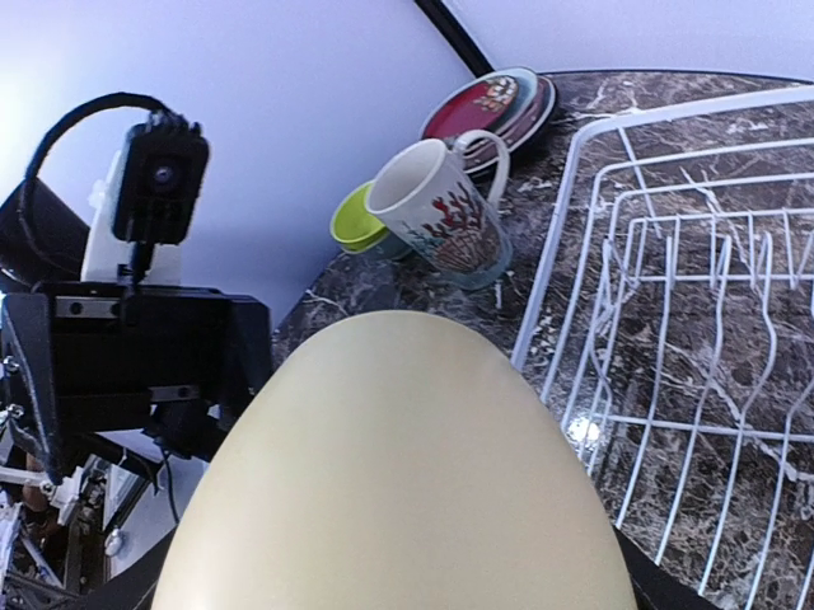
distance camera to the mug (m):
0.352
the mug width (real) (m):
0.138
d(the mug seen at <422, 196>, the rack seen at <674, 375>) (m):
0.240
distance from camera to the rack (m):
0.258
